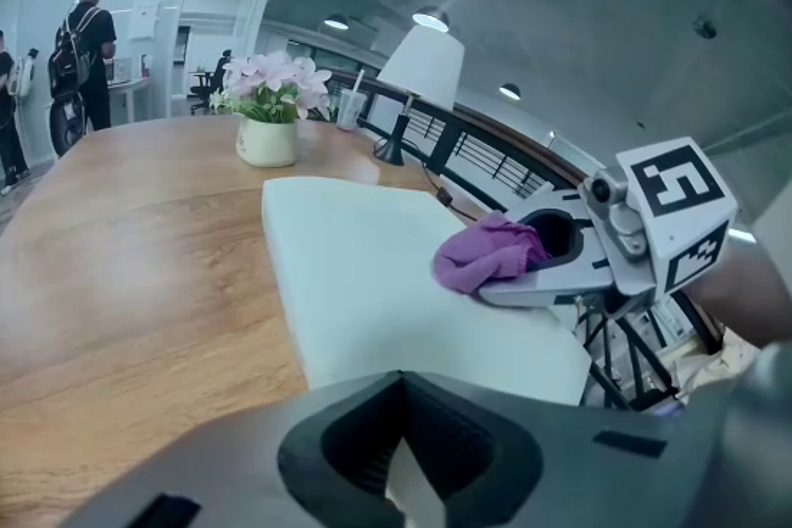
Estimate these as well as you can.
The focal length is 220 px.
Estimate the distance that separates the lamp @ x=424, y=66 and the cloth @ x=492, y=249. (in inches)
20.5 in
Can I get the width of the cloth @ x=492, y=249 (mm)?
46 mm
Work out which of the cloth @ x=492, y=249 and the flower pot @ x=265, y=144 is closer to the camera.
the cloth
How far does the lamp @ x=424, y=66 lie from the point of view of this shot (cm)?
40.8 cm
